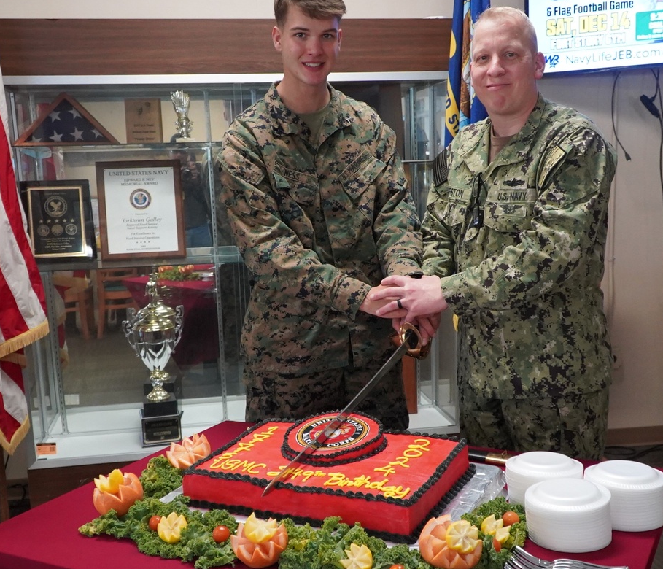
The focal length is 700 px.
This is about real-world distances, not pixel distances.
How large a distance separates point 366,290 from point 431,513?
757mm

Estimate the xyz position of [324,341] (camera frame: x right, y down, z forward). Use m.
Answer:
(-0.02, 0.16, 2.00)

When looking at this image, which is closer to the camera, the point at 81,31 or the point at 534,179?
the point at 534,179

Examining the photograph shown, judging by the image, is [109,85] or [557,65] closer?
[109,85]

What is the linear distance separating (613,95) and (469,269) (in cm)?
208

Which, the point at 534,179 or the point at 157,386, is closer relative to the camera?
the point at 534,179

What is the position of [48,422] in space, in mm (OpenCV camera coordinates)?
(-1122, 548, 2749)

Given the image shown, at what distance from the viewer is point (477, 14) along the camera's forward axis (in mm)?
2728

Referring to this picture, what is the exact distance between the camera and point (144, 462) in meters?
1.45

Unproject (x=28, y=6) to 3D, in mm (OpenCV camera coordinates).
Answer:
(-1208, -1110, 2789)

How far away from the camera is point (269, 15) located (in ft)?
9.66

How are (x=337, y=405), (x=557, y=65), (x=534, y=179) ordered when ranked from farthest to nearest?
(x=557, y=65), (x=337, y=405), (x=534, y=179)

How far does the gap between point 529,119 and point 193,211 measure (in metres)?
1.44

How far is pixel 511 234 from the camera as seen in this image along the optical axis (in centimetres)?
166

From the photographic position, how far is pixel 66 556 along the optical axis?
3.60 feet

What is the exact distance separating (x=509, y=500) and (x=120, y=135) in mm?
2028

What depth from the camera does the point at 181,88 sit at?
2600 millimetres

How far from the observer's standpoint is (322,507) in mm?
1130

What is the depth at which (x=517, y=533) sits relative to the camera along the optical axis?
1064mm

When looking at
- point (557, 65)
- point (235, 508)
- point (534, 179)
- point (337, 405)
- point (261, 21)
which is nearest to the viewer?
point (235, 508)

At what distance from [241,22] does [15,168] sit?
0.99m

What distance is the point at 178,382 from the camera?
2877 mm

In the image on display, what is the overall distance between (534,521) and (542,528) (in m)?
0.01
